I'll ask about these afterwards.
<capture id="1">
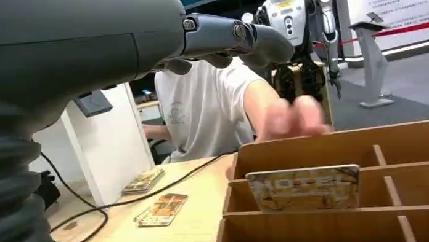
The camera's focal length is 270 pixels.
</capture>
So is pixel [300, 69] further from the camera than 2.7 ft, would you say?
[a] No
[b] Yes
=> b
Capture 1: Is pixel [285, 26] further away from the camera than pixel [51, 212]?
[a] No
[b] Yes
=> b
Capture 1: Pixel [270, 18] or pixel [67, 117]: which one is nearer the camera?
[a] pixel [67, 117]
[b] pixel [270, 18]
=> a
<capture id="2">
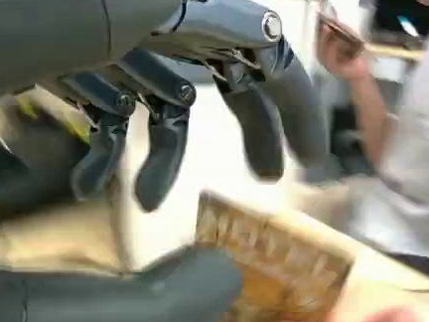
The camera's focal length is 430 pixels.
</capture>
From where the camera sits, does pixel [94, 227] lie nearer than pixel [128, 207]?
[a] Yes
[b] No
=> b
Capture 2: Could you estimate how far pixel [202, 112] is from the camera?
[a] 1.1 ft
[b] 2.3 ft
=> a
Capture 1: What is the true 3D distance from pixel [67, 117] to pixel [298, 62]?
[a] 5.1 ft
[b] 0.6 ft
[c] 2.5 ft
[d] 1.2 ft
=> a
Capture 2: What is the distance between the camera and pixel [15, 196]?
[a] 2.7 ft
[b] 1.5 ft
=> b
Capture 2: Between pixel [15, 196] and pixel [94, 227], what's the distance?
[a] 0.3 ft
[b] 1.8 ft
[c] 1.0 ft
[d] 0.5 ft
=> a
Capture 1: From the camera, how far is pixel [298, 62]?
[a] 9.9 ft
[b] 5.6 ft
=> b
